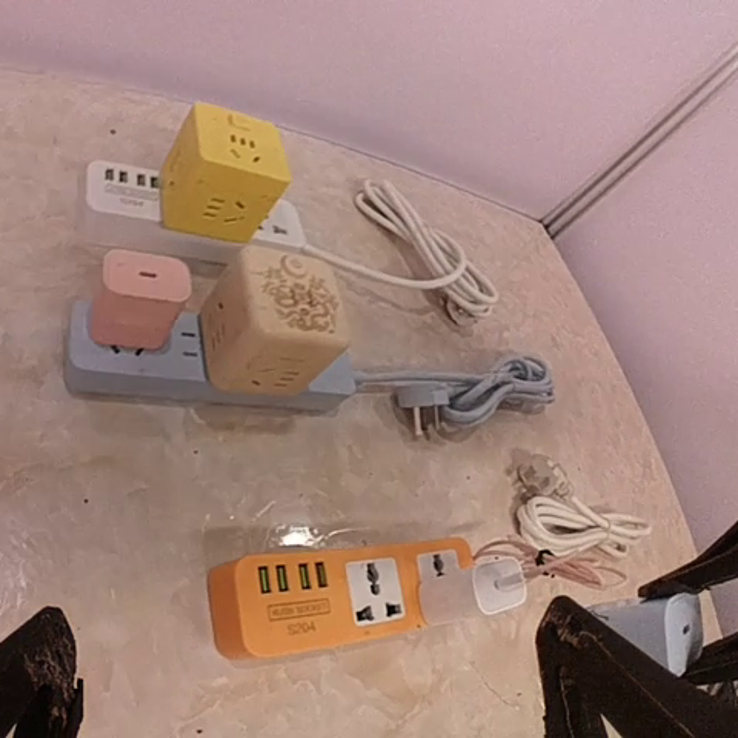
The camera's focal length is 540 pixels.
(1) How far back from the lens is the white charger?
Solution: 9.7 in
(2) The orange power strip near x=335, y=592: how far in front of the fingers, along the direction the hand points?
Solution: 4.6 in
(3) How far are you from the white power strip near x=120, y=188? Measure from the fingertips.
Solution: 11.8 in
(4) Compute the lateral displacement of the grey power strip near x=136, y=372 from the center of the fingertips.
Solution: Left: 3.2 in
(5) Hey, is the beige cube near x=274, y=315 within 10 in of your fingertips right now? Reply YES or NO.
Solution: YES
(6) What's the lateral misalignment of the pink adapter relative to the jaws?
Solution: Left: 2.8 in
(7) Which direction and how far sideways to align the fingertips with the yellow cube near x=228, y=169?
Solution: Left: 1.5 in
(8) Where is the pink adapter vertically relative to where my hand is pointing, in the wrist camera image?
Solution: Up: 0.5 in
